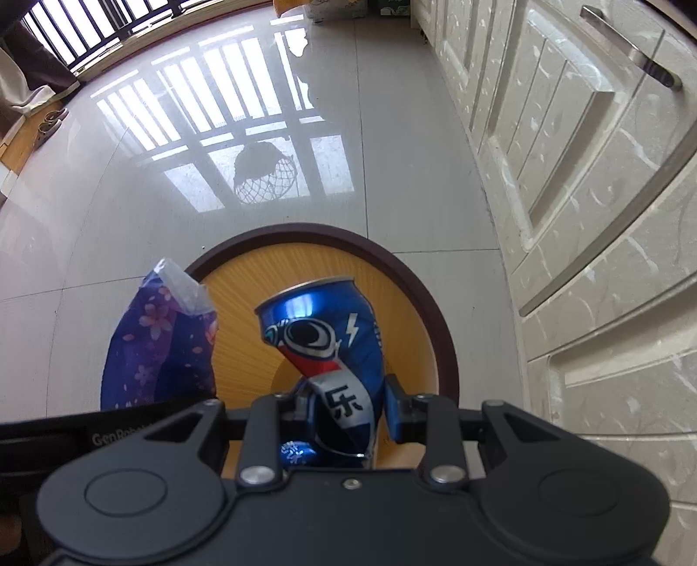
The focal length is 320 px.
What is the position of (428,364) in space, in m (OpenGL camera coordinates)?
(0.051, -0.045, -0.228)

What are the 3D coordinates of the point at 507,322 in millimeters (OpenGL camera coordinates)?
(237, -32, -473)

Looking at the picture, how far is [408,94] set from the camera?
68.0 cm

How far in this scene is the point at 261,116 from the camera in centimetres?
70.4

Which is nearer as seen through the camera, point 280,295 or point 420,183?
point 280,295

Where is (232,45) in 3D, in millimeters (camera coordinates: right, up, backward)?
(-498, 1028, -921)

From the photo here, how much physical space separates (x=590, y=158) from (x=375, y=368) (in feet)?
0.831

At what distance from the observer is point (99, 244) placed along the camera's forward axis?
2.060 ft

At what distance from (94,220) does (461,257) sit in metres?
0.931

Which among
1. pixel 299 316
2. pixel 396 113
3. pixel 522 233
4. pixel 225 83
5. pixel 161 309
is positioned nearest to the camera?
pixel 299 316

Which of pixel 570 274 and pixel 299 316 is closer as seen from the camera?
pixel 299 316

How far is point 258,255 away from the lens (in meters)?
0.267

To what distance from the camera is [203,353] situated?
170mm

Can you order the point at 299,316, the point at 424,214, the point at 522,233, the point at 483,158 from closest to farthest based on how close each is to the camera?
1. the point at 299,316
2. the point at 522,233
3. the point at 483,158
4. the point at 424,214

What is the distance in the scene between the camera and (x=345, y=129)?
0.649m

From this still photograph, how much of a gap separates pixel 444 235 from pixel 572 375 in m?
0.334

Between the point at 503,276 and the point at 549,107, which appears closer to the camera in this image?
the point at 549,107

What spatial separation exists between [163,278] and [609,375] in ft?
1.065

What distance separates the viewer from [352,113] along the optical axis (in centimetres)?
66.9

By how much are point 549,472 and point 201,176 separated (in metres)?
0.791

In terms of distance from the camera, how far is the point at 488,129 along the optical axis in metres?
0.431

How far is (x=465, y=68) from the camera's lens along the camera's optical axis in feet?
1.511

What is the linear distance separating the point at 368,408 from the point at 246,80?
1039mm
